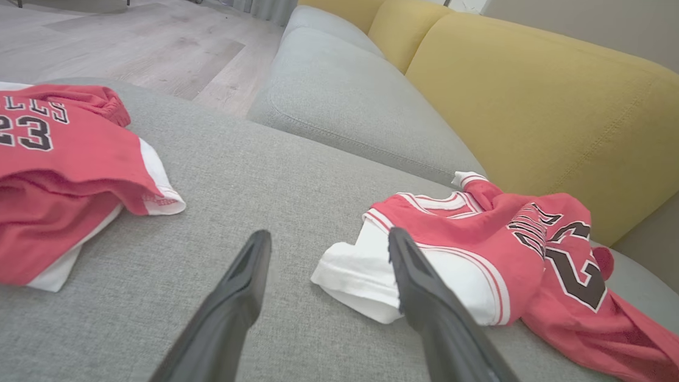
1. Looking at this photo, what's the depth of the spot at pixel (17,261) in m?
About 0.126 meters
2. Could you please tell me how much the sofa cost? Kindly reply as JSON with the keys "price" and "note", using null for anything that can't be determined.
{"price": null, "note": "The photo does not show what the sofa cost, so I can't tell."}
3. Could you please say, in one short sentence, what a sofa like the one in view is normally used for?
It is normally used for sitting or lounging on.
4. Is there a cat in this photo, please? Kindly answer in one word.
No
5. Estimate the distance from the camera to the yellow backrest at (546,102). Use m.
About 0.687 meters
